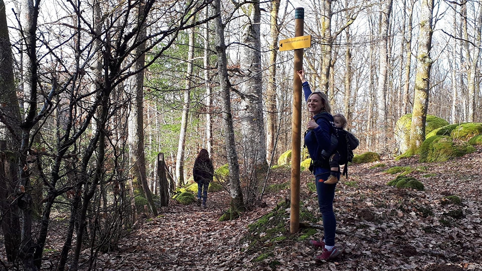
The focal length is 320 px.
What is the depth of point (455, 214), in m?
5.602
